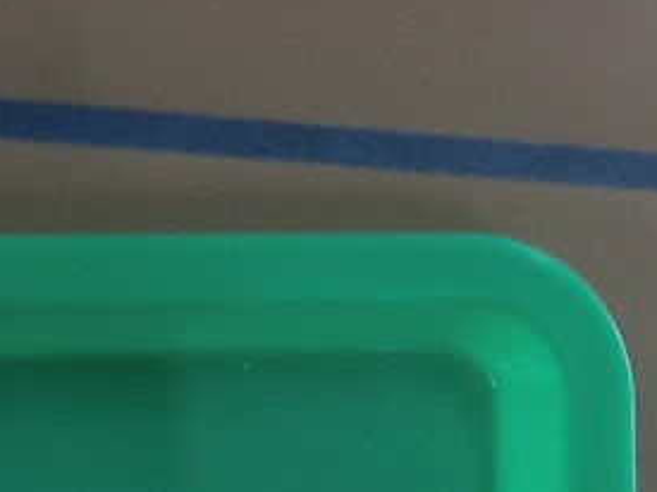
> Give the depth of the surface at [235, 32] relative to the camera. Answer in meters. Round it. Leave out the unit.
0.28
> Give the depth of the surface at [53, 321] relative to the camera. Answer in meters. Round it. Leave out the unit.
0.25
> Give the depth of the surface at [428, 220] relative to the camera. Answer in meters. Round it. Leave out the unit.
0.28
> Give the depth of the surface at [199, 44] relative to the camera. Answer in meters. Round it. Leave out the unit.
0.28
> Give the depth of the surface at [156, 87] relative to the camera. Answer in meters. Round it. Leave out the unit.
0.28
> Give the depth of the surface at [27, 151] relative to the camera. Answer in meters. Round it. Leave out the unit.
0.27
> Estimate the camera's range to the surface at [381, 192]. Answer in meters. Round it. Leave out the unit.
0.28
